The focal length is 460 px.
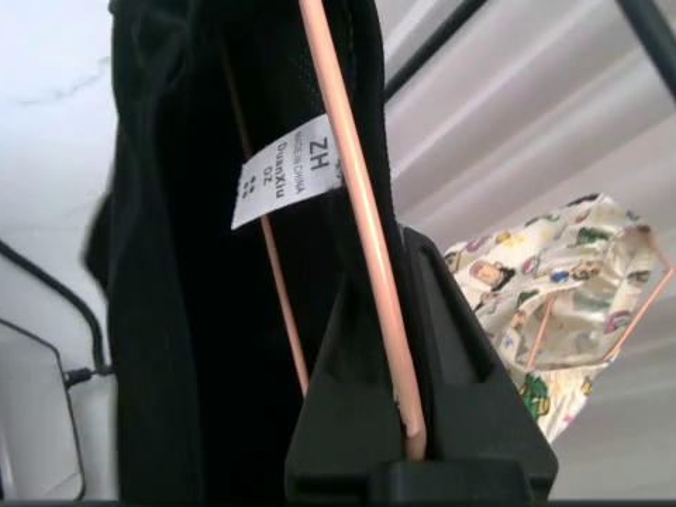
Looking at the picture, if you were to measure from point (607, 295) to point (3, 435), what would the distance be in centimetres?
87.3

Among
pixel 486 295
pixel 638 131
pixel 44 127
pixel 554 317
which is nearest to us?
pixel 554 317

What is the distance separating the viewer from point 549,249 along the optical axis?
571 mm

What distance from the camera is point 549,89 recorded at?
1.018 m

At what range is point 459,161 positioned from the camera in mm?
1251

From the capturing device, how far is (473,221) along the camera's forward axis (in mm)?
1224

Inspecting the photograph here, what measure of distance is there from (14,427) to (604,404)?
3.575 ft

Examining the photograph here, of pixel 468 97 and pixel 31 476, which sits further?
pixel 468 97

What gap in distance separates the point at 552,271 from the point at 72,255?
1067 mm

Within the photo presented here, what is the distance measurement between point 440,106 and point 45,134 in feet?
3.471

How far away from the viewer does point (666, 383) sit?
828 millimetres

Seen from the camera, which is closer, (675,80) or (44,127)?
(675,80)

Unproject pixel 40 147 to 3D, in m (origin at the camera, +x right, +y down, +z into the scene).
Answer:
(-0.757, -0.271, 1.164)

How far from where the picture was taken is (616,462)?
90.2 cm

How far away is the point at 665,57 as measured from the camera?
1.269 ft

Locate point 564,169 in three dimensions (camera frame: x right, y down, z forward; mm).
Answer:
(514, -191, 1005)

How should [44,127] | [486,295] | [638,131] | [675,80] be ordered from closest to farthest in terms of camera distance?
1. [675,80]
2. [486,295]
3. [638,131]
4. [44,127]

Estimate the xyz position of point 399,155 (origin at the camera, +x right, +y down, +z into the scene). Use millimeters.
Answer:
(195, -310, 1419)

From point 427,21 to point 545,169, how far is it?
22.93 inches

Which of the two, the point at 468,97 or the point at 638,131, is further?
the point at 468,97

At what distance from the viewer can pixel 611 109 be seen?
906 mm

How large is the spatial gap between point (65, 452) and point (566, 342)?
778 millimetres

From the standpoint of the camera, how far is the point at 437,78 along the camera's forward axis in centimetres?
128.0
